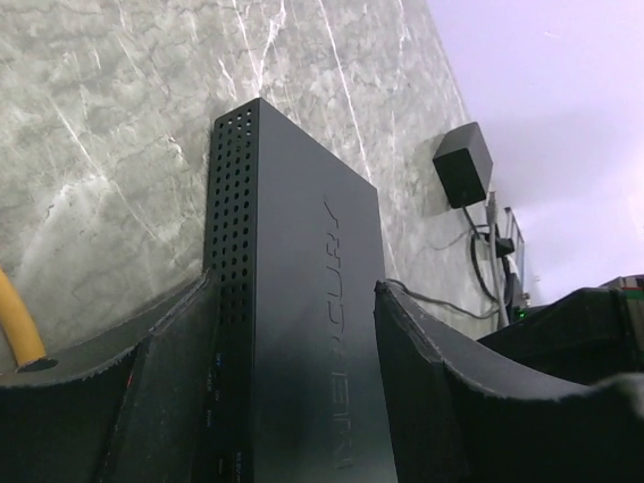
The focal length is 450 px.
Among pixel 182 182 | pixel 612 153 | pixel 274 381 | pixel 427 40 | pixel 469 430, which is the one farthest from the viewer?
pixel 612 153

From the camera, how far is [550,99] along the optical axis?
0.653 meters

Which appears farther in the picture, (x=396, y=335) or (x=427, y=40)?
(x=427, y=40)

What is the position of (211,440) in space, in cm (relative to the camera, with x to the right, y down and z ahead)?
(-3.1, 5.6, 12.6)

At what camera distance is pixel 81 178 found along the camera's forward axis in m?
0.132

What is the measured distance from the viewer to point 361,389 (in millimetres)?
176

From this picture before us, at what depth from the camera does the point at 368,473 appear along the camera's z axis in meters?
0.165

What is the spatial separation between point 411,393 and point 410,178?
0.984ft

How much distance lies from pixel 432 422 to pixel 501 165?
0.721 meters

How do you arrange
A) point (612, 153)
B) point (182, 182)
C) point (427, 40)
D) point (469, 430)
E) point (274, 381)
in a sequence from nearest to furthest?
point (469, 430)
point (274, 381)
point (182, 182)
point (427, 40)
point (612, 153)

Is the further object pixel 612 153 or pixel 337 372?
pixel 612 153

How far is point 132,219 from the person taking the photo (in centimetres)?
14.3

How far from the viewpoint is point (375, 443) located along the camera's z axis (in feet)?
0.571

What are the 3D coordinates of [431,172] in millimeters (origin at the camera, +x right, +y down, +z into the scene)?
(105, -67, 432)

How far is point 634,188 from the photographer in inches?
26.40

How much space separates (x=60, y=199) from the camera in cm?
12.5

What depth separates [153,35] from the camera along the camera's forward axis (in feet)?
0.559

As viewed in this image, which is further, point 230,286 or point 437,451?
point 230,286

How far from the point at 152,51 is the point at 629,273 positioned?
2.685ft

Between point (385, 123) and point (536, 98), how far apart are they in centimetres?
41.6

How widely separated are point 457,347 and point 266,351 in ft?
0.214

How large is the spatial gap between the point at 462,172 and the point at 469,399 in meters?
0.404

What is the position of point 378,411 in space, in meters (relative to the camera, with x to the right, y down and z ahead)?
(0.023, 0.070, 0.183)
